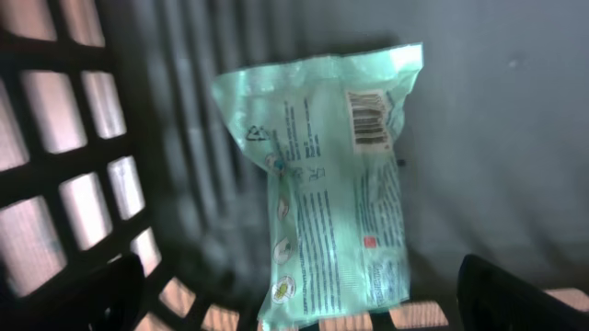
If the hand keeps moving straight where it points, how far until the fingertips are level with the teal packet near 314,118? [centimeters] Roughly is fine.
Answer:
5
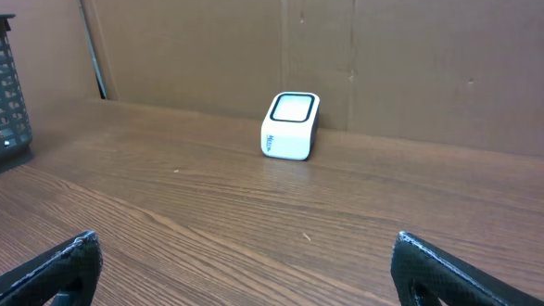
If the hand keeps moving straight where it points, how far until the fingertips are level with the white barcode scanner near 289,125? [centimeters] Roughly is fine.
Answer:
41
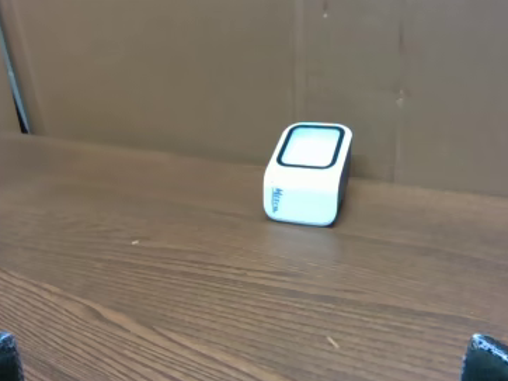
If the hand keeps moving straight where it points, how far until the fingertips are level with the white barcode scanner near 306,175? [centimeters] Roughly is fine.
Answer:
41
